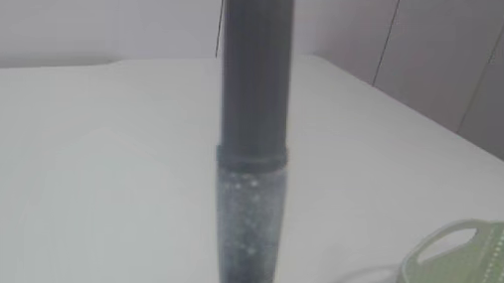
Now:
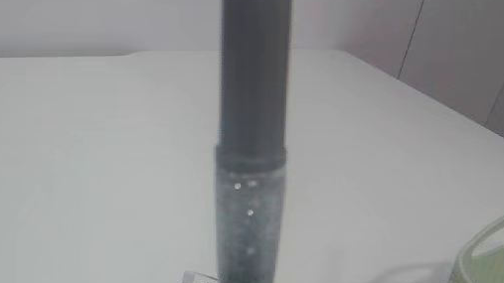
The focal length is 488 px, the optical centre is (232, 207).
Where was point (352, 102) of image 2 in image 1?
[325, 109]
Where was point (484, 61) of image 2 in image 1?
[457, 64]
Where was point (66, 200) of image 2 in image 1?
[45, 209]
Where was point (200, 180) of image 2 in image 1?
[175, 188]
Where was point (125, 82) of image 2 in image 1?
[105, 91]
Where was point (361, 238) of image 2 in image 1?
[327, 242]
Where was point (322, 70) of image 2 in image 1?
[298, 76]
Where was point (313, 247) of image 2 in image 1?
[281, 252]
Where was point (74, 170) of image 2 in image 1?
[53, 180]
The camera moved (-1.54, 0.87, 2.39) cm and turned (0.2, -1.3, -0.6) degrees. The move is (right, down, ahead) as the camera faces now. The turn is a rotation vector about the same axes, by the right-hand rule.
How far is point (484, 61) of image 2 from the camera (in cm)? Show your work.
In image 1: (457, 64)
Lens distortion: small
Corrected for the turn = (457, 64) rotated by (-0.2, 1.3, 0.6) degrees = (472, 67)
Parallax in x = 472 − 484 = -12 px
Pixels from centre = 472 − 232 = 240 px
Depth = (focal length × move right − pixels from centre × move ahead) / parallax = (488 × (-1.54) − 240 × 2.39) / (-12) = (-751.52 − 573.6) / (-12) = -1325.12 / (-12) = 110.4 cm
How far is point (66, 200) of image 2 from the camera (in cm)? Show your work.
In image 1: (45, 209)
Lens distortion: small
Corrected for the turn = (45, 209) rotated by (-0.2, 1.3, 0.6) degrees = (58, 209)
Parallax in y = 209 − 200 = 9 px, too small to triangulate
Estimated depth ≈ 43.0 cm
